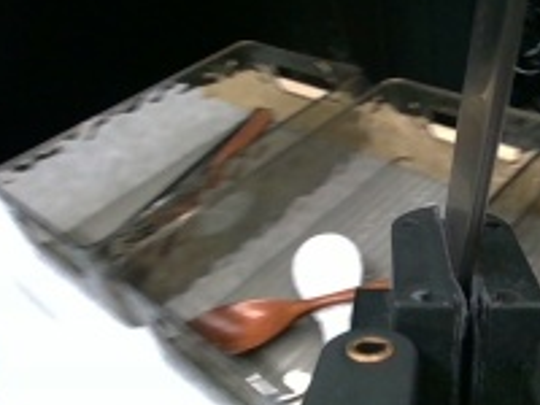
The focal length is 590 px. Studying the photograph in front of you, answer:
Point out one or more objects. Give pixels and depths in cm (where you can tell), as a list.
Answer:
- reddish-brown spoon (265,319): 37.1 cm
- table knife (498,49)

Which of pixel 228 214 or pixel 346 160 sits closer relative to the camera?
pixel 228 214

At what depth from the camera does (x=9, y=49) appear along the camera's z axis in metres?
0.89

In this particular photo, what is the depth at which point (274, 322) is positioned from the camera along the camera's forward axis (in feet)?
1.21

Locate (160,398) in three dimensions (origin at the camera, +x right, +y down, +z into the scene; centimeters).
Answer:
(-6.4, 11.8, 36.9)

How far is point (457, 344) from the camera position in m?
0.07

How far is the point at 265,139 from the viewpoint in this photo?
17.33 inches

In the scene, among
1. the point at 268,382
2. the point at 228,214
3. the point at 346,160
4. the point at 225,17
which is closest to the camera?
the point at 268,382

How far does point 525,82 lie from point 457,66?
0.902 ft

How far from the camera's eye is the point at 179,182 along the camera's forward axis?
21.63 inches

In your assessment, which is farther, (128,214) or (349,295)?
(128,214)

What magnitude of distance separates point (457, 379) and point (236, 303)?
1.031 ft

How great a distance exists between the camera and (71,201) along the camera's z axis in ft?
1.74

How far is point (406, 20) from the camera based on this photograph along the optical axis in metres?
1.46

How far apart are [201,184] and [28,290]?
0.565 ft

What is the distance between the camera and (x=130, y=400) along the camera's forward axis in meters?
0.38

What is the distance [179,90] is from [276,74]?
3.69 inches

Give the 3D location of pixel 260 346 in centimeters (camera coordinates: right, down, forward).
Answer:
(-0.5, 9.1, 37.5)
